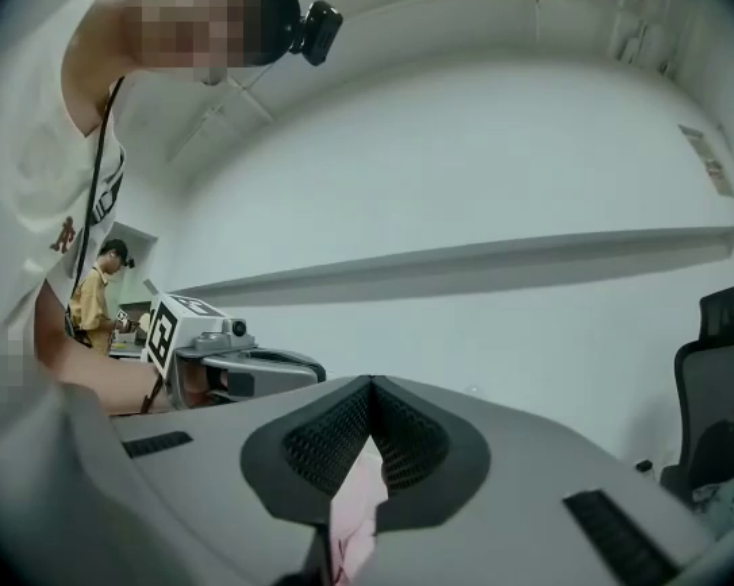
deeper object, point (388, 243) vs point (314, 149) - Point (314, 149).
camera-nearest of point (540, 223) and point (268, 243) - Point (540, 223).
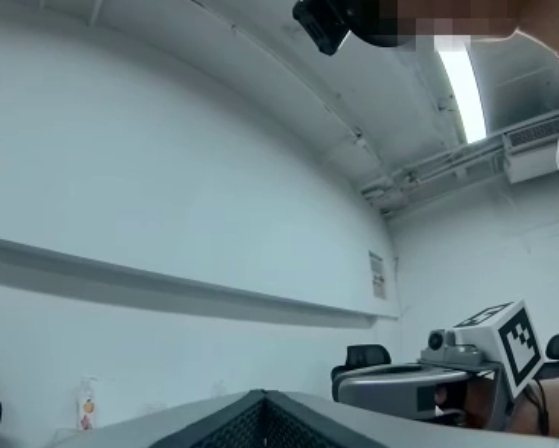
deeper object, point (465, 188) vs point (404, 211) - Point (404, 211).
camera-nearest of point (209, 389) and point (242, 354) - Point (209, 389).
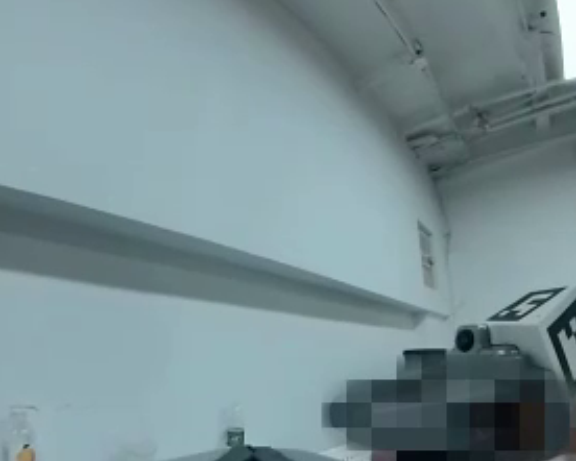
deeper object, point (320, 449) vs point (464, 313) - Point (464, 313).
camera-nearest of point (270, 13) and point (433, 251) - Point (270, 13).
